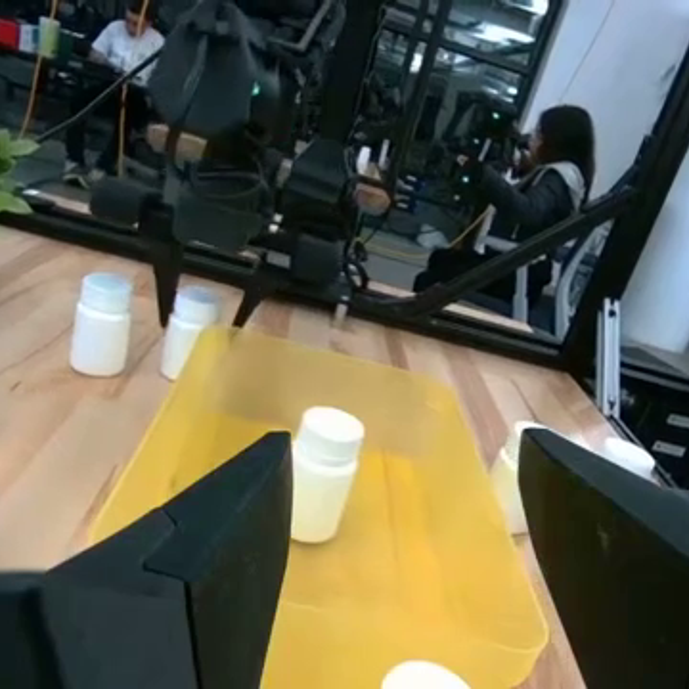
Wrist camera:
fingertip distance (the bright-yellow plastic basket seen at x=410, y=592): 262mm
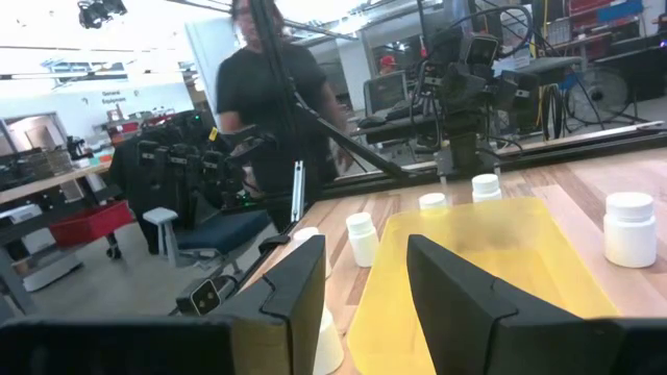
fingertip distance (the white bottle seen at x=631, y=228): 361mm
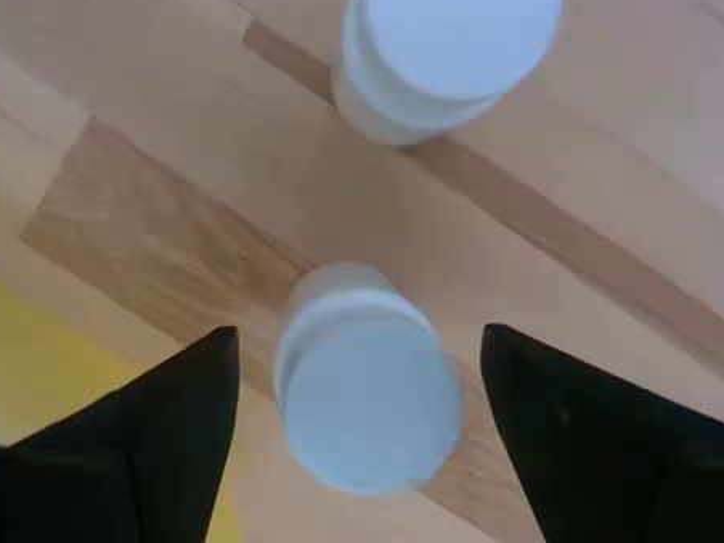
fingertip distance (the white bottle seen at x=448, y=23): 65mm
